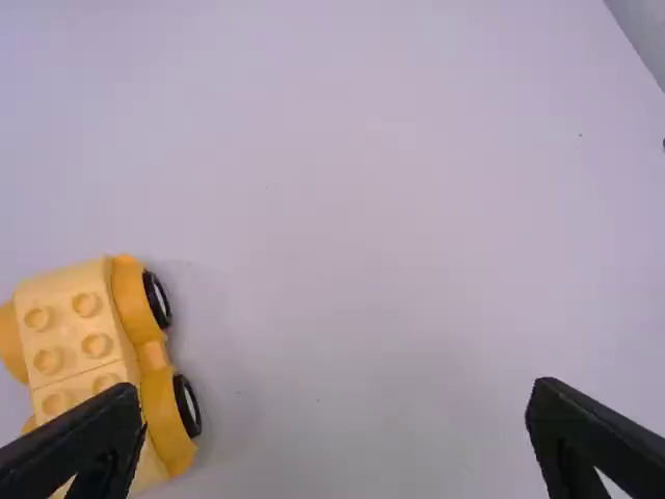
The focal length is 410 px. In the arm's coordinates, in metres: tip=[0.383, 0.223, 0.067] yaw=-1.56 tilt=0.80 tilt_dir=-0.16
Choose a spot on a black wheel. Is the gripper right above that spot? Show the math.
Black wheel: at (185, 399)
Going straight down, the gripper lands at: (300, 399)
Gap right in the picture ≈ -0.049 m
Gap up in the picture ≈ 0.001 m
Picture right, in the arm's axes = (cos(yaw), sin(yaw)) = (cos(-1.56), sin(-1.56)) = (0.011, -1.000)
Picture up, in the arm's axes = (-sin(yaw), cos(yaw)) = (1.000, 0.011)
Move = gap right * picture right + gap up * picture up = -0.049 * (0.011, -1.000) + 0.001 * (1.000, 0.011) = (0.000, 0.049) m
New position = tip + move = (0.383, 0.223) + (0.000, 0.049) = (0.383, 0.272) m
Length of the move = sqrt(0.000^2 + 0.049^2) = 0.049 m
Lined up (within 0.02 m)? 0.049 >= 0.02, so no
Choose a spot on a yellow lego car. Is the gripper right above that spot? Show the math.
Yellow lego car: at (84, 324)
Going straight down, the gripper lands at: (300, 399)
Gap right in the picture ≈ -0.085 m
Gap up in the picture ≈ 0.027 m
Picture right, in the arm's axes = (cos(yaw), sin(yaw)) = (cos(-1.56), sin(-1.56)) = (0.011, -1.000)
Picture up, in the arm's axes = (-sin(yaw), cos(yaw)) = (1.000, 0.011)
Move = gap right * picture right + gap up * picture up = -0.085 * (0.011, -1.000) + 0.027 * (1.000, 0.011) = (0.026, 0.085) m
New position = tip + move = (0.383, 0.223) + (0.026, 0.085) = (0.409, 0.308) m
Length of the move = sqrt(0.026^2 + 0.085^2) = 0.089 m
Lined up (within 0.02 m)? 0.089 >= 0.02, so no
